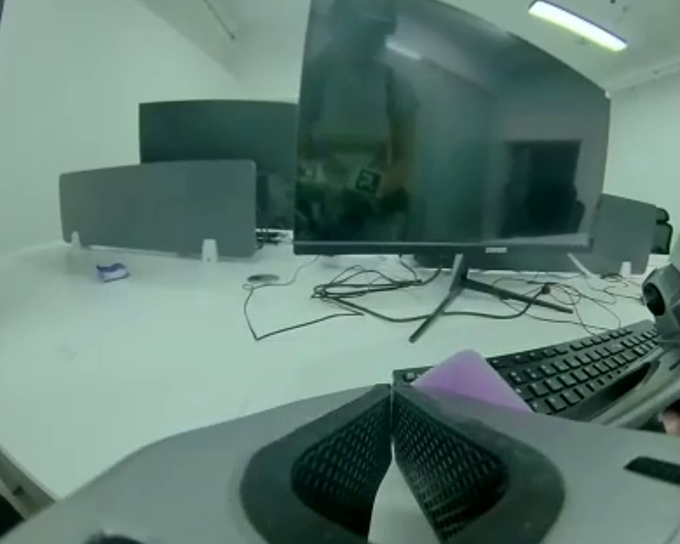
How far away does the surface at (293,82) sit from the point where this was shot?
285.1 cm.
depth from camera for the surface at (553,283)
51.0 cm.
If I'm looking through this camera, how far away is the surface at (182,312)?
37.8 cm.
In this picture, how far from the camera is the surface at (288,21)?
256.8 cm.
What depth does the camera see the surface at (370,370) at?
26.7 cm.
